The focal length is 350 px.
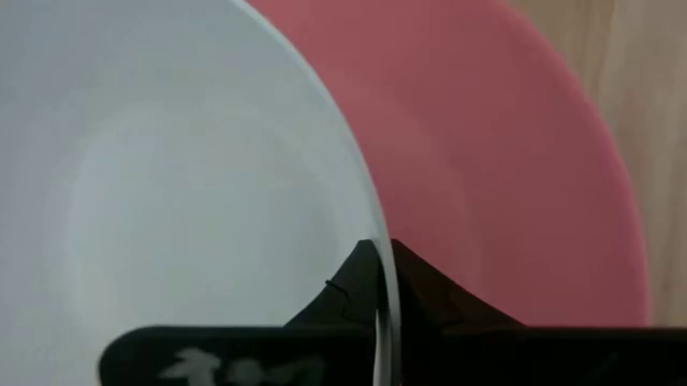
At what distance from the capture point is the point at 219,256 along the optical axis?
0.14 m

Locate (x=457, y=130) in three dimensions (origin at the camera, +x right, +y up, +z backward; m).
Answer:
(0.040, 0.023, -0.124)

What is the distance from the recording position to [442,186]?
125 mm

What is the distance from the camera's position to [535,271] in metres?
0.12

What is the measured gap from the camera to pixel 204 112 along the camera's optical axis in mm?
130

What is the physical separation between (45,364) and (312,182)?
13.6 cm

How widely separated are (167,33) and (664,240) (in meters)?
0.18

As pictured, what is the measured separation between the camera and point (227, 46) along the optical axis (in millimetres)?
114

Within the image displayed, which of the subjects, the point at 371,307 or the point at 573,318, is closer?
the point at 371,307

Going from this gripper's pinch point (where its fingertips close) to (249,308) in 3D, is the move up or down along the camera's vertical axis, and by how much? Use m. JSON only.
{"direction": "down", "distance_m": 0.025}

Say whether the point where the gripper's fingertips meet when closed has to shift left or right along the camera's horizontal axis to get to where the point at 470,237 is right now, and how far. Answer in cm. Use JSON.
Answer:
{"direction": "right", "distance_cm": 3.3}

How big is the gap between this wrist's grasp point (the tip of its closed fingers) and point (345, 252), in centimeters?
1.5

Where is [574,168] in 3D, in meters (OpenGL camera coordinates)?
(0.078, 0.009, -0.117)

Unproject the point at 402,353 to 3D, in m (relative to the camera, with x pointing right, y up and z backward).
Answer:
(0.013, -0.037, -0.079)

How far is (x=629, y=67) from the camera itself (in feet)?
0.38

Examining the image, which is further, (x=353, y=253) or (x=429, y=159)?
(x=429, y=159)

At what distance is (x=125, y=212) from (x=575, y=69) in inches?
7.16

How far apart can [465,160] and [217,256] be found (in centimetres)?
10.2

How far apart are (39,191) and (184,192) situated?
65 millimetres

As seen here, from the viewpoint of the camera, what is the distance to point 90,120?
5.56 inches

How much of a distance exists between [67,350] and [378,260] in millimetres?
146

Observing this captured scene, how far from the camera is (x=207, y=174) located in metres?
0.14

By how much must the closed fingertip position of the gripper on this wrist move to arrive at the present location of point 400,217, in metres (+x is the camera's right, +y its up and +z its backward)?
(0.010, 0.010, -0.018)

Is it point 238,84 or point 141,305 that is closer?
point 238,84

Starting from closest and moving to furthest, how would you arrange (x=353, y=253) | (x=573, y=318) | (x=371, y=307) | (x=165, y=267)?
1. (x=371, y=307)
2. (x=353, y=253)
3. (x=573, y=318)
4. (x=165, y=267)

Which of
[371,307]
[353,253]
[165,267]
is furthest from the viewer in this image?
[165,267]

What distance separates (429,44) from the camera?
0.13 meters
